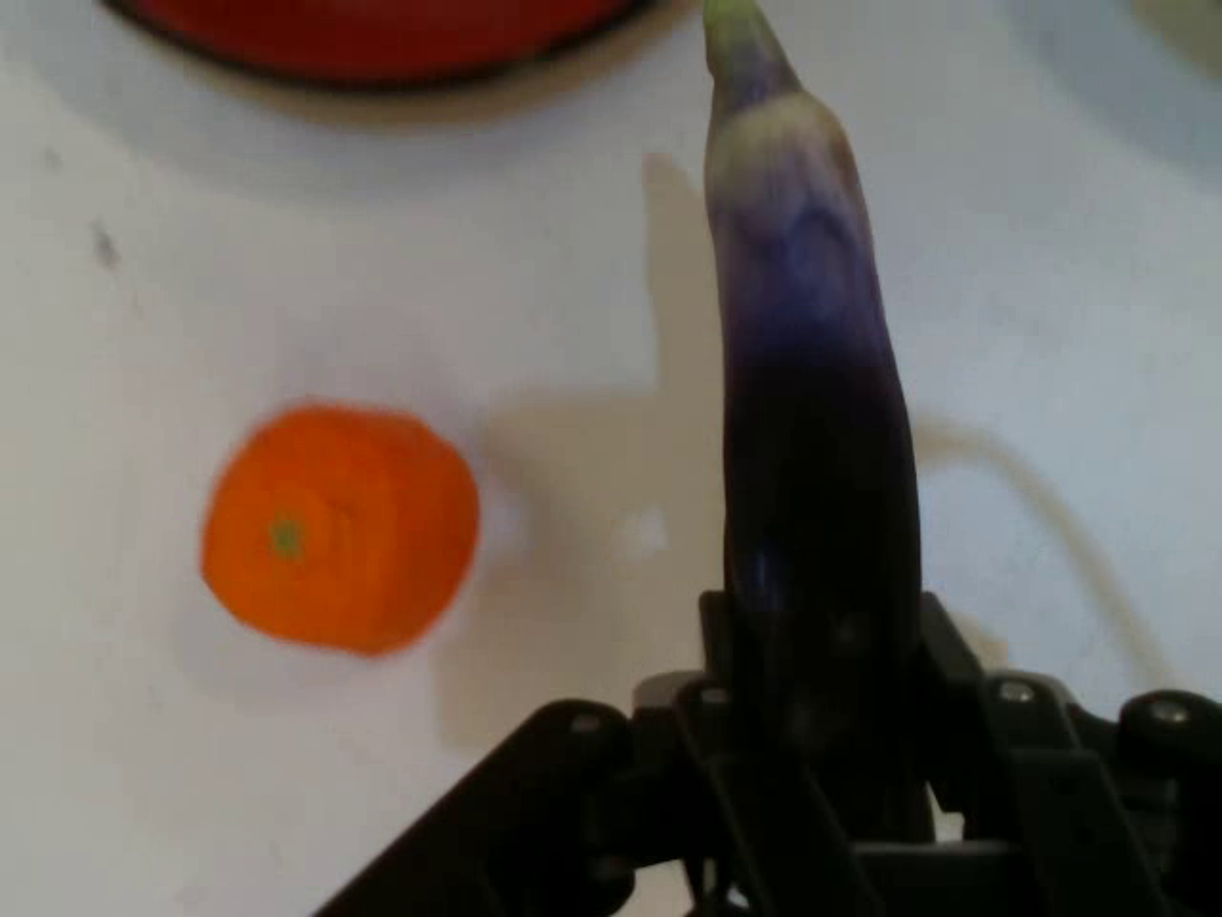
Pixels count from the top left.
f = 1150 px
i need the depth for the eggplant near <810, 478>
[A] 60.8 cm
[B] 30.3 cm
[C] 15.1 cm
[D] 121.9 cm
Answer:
[C]
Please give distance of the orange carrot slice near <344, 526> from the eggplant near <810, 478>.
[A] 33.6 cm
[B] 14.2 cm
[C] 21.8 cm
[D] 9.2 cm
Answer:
[B]
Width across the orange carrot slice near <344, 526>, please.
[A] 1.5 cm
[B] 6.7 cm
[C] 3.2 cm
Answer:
[B]
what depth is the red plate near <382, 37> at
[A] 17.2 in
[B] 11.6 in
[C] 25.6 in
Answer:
[B]
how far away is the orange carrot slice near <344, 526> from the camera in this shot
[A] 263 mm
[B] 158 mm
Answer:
[A]
